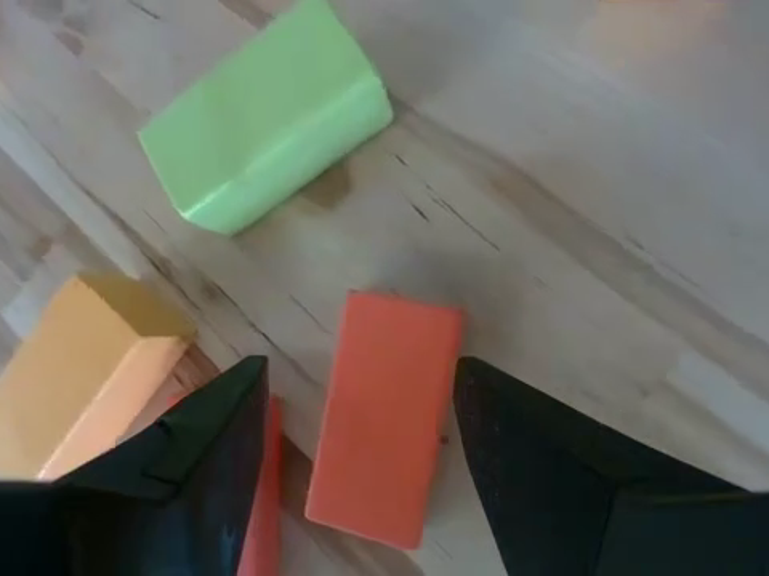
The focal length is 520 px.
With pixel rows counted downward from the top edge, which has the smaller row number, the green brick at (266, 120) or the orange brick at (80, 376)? The green brick.
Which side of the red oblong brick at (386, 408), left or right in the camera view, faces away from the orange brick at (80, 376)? Right.
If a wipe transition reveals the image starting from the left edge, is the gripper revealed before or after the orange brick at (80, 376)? After.
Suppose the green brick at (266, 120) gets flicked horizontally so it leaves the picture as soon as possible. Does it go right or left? Left.
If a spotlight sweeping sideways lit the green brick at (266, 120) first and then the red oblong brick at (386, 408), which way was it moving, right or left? Right.
